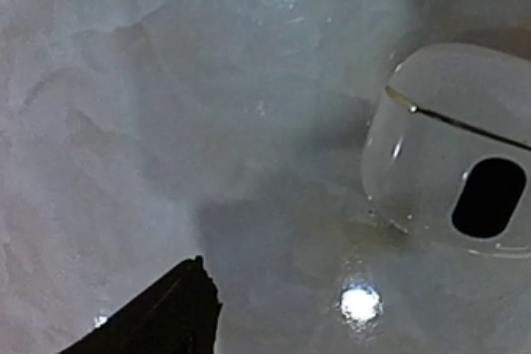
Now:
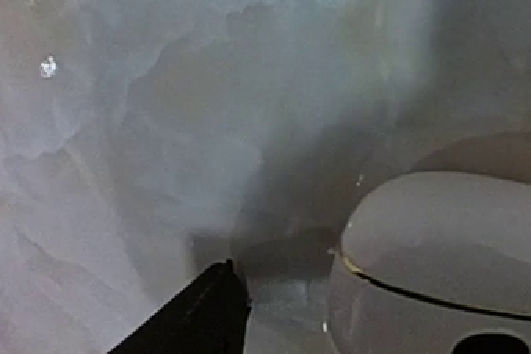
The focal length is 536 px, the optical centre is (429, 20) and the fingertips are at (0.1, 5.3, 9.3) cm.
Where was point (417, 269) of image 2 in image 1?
[449, 100]
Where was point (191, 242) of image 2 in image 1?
[247, 110]
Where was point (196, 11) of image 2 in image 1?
out of view
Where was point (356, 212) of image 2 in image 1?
[403, 66]
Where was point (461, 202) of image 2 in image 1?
[481, 58]
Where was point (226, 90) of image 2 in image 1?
out of view
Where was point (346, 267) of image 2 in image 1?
[395, 100]
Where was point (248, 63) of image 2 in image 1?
out of view
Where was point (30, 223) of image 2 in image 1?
[85, 96]
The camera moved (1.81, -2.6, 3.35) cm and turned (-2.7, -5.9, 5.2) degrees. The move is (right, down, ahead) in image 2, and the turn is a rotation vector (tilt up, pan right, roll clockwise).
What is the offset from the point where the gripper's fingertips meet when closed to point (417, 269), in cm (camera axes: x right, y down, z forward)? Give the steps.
Match in image 1: (449, 100)
Lens distortion: too large to triangulate
Depth ≈ 7.1 cm
Right of the camera ≈ -0.2 cm
Down from the camera ≈ 3.6 cm
Offset = (right, down, depth) - fingertips = (-0.2, 3.6, 7.1) - (0.1, 5.3, 9.3) = (-0.3, -1.7, -2.2) cm
If I closed now, would that point be between the fingertips? no
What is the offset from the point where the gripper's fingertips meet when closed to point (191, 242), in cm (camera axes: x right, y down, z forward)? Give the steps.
Match in image 1: (247, 110)
Lens distortion: too large to triangulate
Depth ≈ 9.4 cm
Right of the camera ≈ -4.8 cm
Down from the camera ≈ 4.5 cm
Offset = (right, down, depth) - fingertips = (-4.8, 4.5, 9.4) - (0.1, 5.3, 9.3) = (-4.9, -0.8, 0.1) cm
If I closed now, would that point be between the fingertips? maybe
